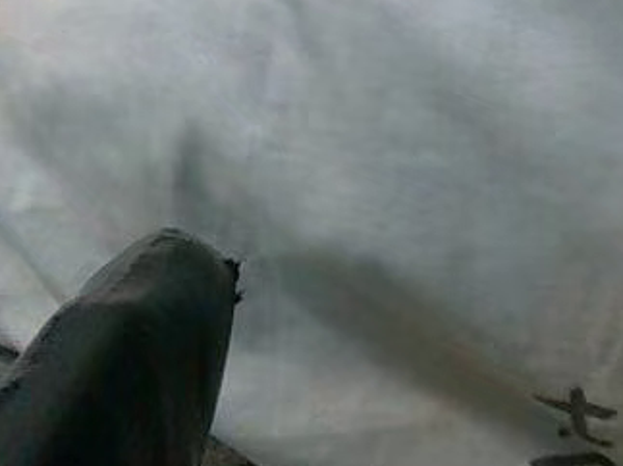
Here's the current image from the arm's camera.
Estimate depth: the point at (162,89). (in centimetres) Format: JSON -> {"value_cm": 17.0}
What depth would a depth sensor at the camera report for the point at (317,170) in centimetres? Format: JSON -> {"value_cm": 15.6}
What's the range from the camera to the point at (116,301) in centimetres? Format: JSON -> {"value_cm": 7.8}
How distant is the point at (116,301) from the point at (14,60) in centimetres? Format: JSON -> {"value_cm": 13.7}
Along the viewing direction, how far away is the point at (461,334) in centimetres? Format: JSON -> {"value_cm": 16.0}
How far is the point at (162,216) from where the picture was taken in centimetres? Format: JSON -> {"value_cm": 17.8}
